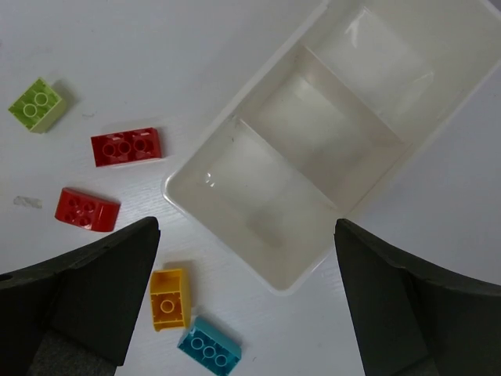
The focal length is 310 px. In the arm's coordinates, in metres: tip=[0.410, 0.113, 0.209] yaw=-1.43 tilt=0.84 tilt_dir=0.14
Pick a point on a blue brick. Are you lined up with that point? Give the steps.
Blue brick: at (204, 342)
Going straight down, the gripper lands at: (252, 198)
Gap right in the picture ~ -0.051 m
Gap up in the picture ~ -0.156 m
Picture right, in the arm's axes = (cos(yaw), sin(yaw)) = (cos(-1.43), sin(-1.43)) = (0.140, -0.990)
Picture up, in the arm's axes = (-sin(yaw), cos(yaw)) = (0.990, 0.140)
Move = gap right * picture right + gap up * picture up = -0.051 * (0.140, -0.990) + (-0.156) * (0.990, 0.140) = (-0.162, 0.029) m
Target = tip + move = (0.410, 0.113) + (-0.162, 0.029) = (0.248, 0.142) m
Length of the move = sqrt((-0.162)**2 + 0.029**2) = 0.165 m
Lined up (within 0.02 m)? 0.165 >= 0.02, so no
